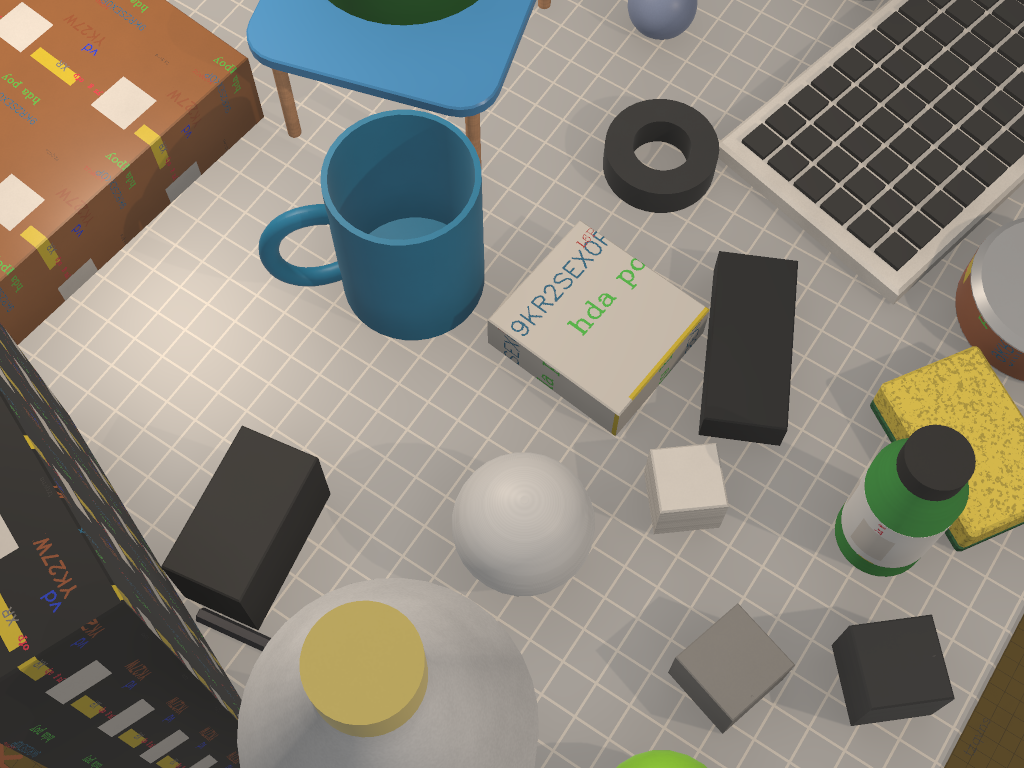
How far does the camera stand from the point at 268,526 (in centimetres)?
61.0

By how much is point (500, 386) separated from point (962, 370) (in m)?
0.231

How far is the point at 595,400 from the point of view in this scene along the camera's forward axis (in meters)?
0.665

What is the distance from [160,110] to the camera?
27.60 inches

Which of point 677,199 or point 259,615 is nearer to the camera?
point 259,615

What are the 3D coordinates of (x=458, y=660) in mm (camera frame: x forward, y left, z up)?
(364, 14, -74)

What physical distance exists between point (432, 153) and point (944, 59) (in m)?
0.305

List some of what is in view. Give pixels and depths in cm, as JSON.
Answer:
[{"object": "block", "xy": [730, 668], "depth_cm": 60.3}]

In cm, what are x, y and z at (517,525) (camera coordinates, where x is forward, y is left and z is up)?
(59.6, -0.2, -6.2)

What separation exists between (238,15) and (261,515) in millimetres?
335

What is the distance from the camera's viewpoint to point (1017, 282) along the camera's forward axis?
2.236 ft

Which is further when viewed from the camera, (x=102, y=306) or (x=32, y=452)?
(x=102, y=306)

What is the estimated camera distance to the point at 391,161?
68.2 centimetres

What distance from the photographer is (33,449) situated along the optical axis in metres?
0.377

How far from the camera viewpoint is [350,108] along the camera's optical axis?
76.7cm

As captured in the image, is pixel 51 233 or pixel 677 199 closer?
pixel 51 233

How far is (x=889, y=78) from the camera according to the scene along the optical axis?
756mm

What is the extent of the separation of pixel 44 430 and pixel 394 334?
26.8 cm
